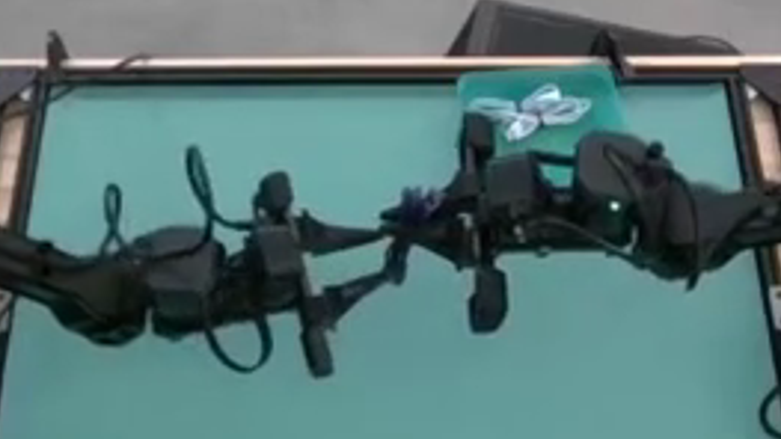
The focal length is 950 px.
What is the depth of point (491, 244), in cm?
77.6
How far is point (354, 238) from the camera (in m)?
0.865
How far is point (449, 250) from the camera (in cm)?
80.6
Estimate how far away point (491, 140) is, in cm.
80.1
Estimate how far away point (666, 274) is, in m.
0.788
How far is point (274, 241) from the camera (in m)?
0.785
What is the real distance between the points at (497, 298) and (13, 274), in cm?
38.3
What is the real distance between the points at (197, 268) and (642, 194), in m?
0.350
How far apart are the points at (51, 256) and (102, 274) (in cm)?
4.9
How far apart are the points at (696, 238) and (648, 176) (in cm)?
9.0
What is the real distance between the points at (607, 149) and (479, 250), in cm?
13.3
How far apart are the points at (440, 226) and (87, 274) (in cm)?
30.2
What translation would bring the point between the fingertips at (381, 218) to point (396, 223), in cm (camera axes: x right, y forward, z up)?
1.2, -0.7, -0.5
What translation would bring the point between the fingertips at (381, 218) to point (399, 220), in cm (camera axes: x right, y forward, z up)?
1.5, -0.8, -0.2
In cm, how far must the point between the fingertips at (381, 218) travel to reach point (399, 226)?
1.7
